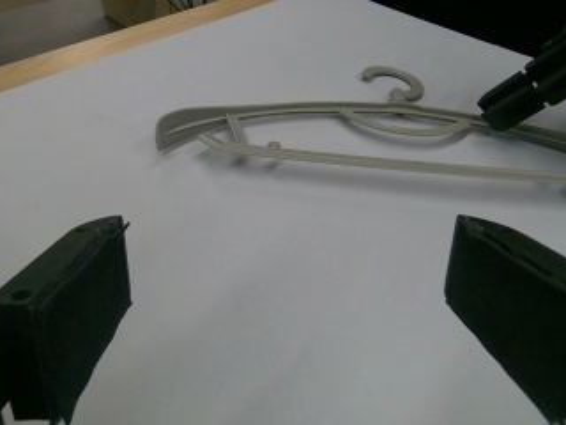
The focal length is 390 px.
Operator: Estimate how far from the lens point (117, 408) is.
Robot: 17.5 centimetres
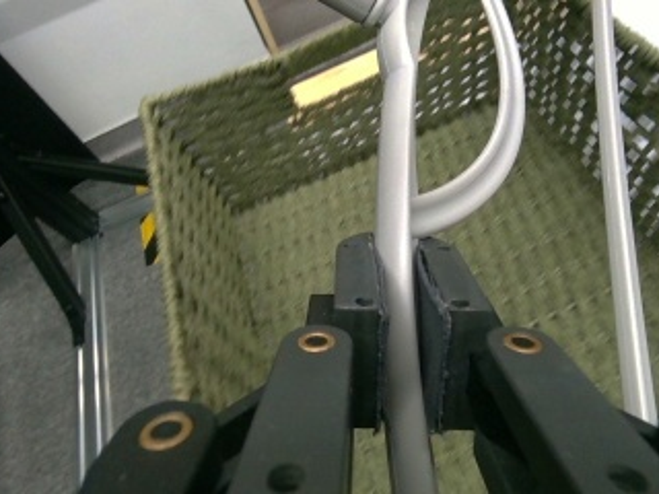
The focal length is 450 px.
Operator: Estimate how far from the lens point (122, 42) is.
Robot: 122.3 centimetres
